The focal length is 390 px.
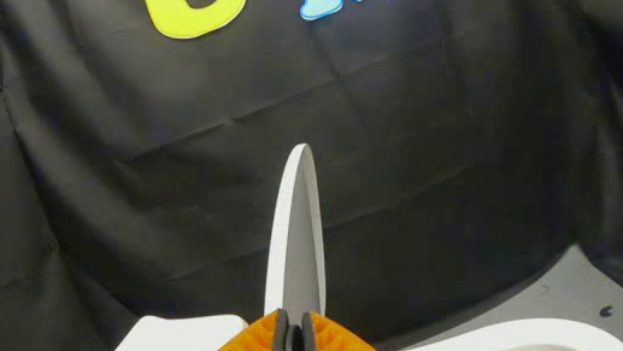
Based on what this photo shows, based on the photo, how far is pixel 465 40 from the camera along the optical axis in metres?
0.969

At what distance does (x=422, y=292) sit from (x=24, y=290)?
3.561ft

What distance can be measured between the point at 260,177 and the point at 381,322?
61.0cm

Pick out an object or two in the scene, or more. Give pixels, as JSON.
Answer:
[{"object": "raised toilet lid", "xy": [294, 233]}]

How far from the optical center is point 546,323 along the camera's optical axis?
17.99 inches

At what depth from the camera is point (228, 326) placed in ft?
1.636

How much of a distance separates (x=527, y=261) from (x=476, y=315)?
10.18 inches

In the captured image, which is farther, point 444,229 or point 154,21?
point 444,229

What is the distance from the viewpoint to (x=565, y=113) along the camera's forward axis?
1026 mm

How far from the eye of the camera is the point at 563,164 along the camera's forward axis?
106.7 centimetres

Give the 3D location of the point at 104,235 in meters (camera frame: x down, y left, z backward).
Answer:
(0.191, 0.547, -0.938)

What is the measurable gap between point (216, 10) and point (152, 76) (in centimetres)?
25.8

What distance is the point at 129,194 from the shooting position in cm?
95.4

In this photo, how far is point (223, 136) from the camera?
0.963 meters

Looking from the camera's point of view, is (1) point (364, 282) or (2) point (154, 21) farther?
(1) point (364, 282)

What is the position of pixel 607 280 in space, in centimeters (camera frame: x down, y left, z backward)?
(39.1, -91.8, -93.4)

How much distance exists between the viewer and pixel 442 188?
1.036m
